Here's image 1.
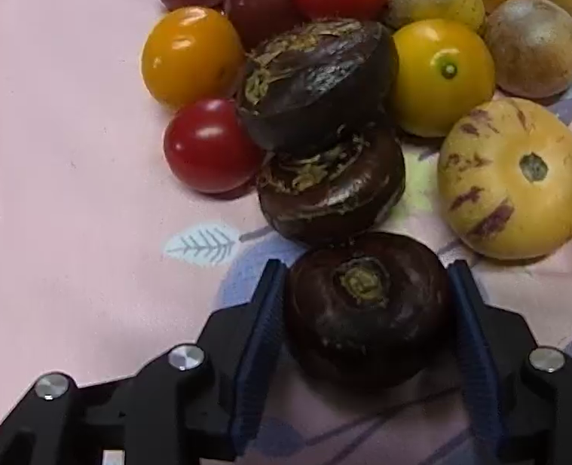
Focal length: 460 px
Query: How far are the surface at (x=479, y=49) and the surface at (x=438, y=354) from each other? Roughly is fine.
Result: Roughly 9 cm.
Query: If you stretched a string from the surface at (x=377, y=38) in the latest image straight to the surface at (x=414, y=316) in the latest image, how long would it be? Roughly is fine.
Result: Roughly 7 cm.
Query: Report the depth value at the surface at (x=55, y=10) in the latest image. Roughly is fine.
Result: Roughly 21 cm.
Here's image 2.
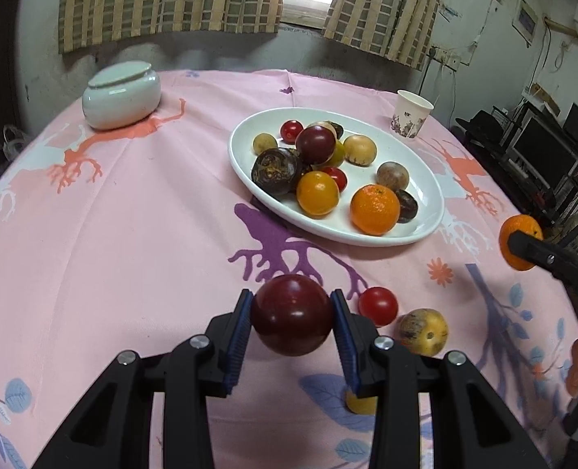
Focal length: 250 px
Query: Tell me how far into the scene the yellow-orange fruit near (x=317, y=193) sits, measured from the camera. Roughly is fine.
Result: Roughly 20 cm.
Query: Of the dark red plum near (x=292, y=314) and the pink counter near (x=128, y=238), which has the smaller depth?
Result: The dark red plum.
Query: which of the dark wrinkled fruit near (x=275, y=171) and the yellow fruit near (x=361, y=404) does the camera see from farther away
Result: The dark wrinkled fruit.
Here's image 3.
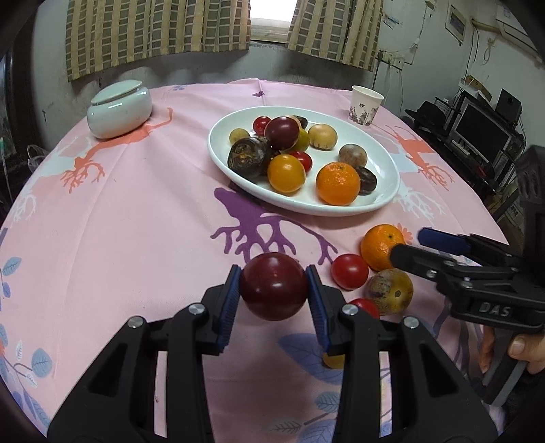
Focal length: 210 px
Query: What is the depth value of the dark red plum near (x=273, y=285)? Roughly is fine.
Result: Roughly 10 cm.
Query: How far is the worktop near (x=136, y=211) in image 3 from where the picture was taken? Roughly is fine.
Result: Roughly 18 cm.
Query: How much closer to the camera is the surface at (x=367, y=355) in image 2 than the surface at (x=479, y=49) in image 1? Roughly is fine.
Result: 5 cm.
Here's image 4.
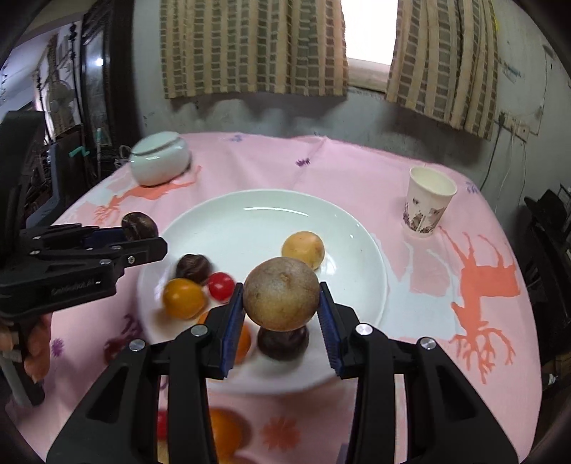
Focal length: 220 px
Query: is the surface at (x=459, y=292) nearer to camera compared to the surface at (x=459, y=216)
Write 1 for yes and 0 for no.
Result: 1
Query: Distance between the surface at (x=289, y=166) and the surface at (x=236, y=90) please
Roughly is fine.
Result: Roughly 70 cm.
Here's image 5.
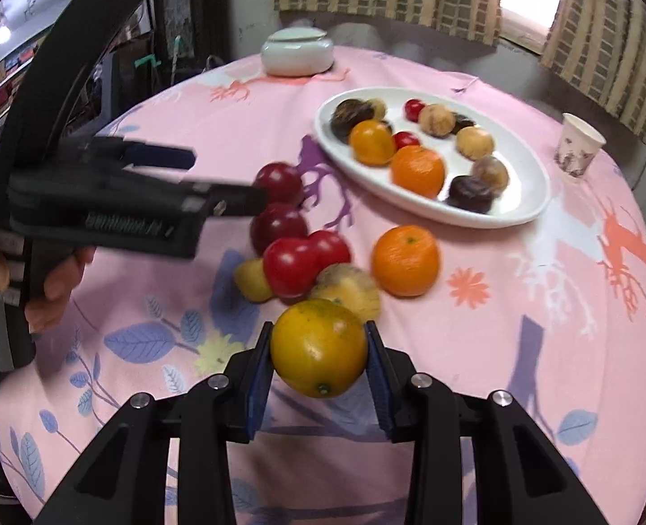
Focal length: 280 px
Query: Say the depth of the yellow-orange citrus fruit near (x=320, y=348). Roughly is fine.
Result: Roughly 9 cm.
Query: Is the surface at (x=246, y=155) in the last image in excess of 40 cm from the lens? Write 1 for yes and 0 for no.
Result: 0
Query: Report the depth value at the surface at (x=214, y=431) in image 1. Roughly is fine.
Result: Roughly 7 cm.
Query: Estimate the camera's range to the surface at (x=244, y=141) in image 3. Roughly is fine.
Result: Roughly 20 cm.
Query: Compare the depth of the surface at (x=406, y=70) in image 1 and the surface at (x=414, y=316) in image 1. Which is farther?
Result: The surface at (x=406, y=70) in image 1.
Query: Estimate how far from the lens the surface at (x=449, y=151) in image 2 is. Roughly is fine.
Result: Roughly 41 cm.
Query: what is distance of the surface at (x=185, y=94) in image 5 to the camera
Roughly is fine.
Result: Roughly 37 cm.
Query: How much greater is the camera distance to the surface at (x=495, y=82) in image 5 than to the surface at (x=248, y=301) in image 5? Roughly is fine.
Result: Roughly 51 cm.
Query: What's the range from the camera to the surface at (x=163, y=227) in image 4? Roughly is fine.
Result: Roughly 29 cm.
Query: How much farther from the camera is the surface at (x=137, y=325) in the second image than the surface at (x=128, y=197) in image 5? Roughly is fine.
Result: 7 cm.
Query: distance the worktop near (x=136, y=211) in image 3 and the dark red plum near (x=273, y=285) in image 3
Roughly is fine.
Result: Roughly 17 cm.
